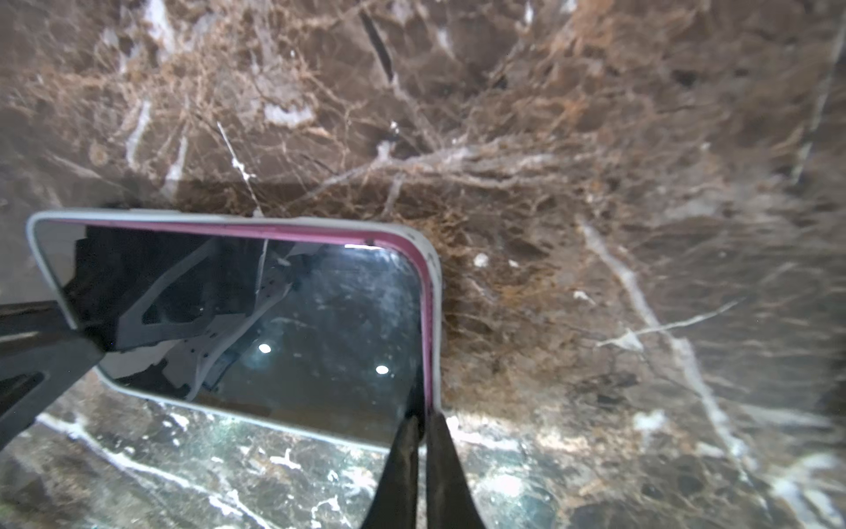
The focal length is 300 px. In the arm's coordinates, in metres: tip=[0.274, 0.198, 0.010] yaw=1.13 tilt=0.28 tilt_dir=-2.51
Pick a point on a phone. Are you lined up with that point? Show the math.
Phone: at (298, 329)
Going straight down, the gripper lands at: (427, 403)
Gap right in the picture ≈ -0.041 m
Gap up in the picture ≈ 0.027 m
Picture right, in the arm's axes = (cos(yaw), sin(yaw)) = (cos(1.13), sin(1.13)) = (0.427, 0.904)
Picture up, in the arm's axes = (-sin(yaw), cos(yaw)) = (-0.904, 0.427)
Move = gap right * picture right + gap up * picture up = -0.041 * (0.427, 0.904) + 0.027 * (-0.904, 0.427) = (-0.042, -0.026) m
Goal = tip + move = (0.274, 0.198) + (-0.042, -0.026) = (0.232, 0.172) m
Distance to move = sqrt((-0.042)^2 + (-0.026)^2) = 0.049 m
Lined up (within 0.02 m)? 0.049 >= 0.02, so no
